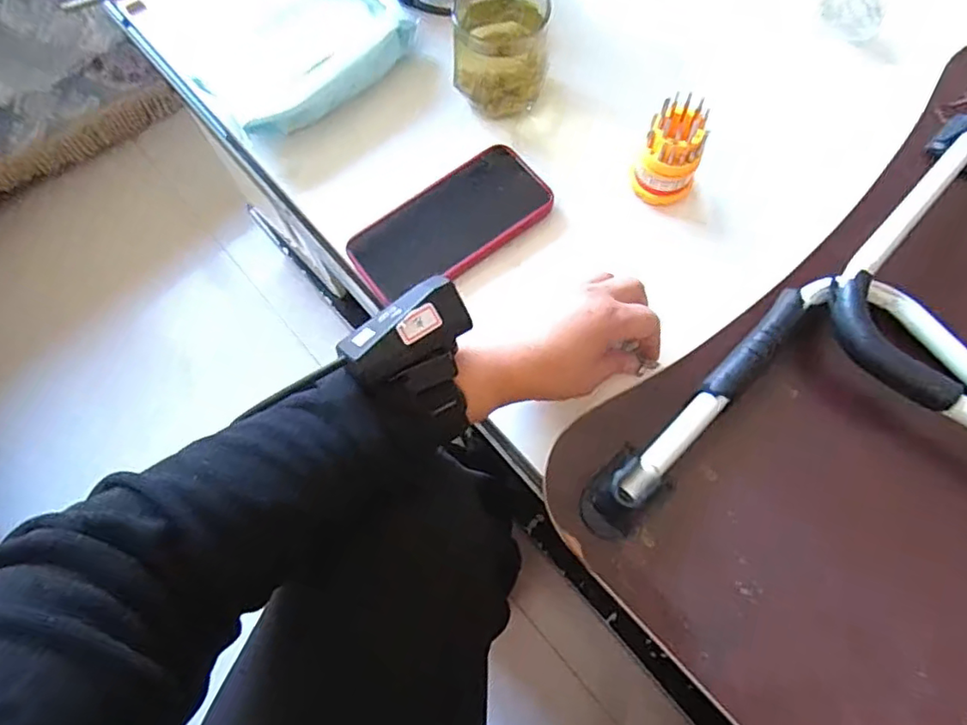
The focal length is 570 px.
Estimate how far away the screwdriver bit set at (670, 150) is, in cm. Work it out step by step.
Opposite edges: (692, 94), (646, 203)
Actual size across the line of sight ≈ 9.2 cm
Size in the image = sqrt((692 - 646)^2 + (203 - 94)^2) = 118 px
Depth = focal length * actual size / size in the image = 570 * 9.2 / 118 = 44.4 cm
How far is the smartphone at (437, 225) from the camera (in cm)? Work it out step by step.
Opposite edges: (365, 284), (536, 173)
Actual size across the line of sight ≈ 16.2 cm
Size in the image = sqrt((536 - 365)^2 + (284 - 173)^2) = 204 px
Depth = focal length * actual size / size in the image = 570 * 16.2 / 204 = 45.3 cm
